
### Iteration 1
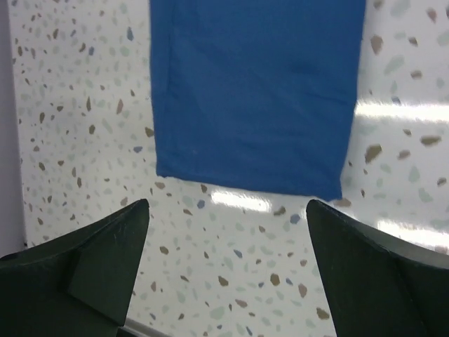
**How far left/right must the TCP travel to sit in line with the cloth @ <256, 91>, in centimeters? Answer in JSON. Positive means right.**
{"right_cm": 3.2}


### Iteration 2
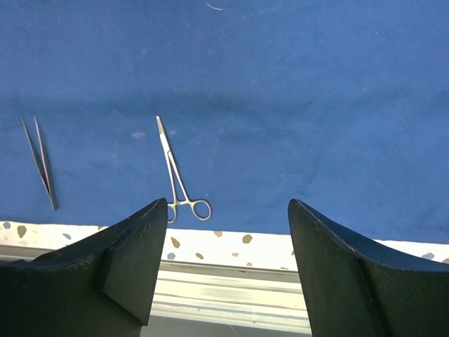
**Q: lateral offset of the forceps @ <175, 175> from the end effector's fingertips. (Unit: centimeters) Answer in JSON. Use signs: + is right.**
{"right_cm": -6.6}

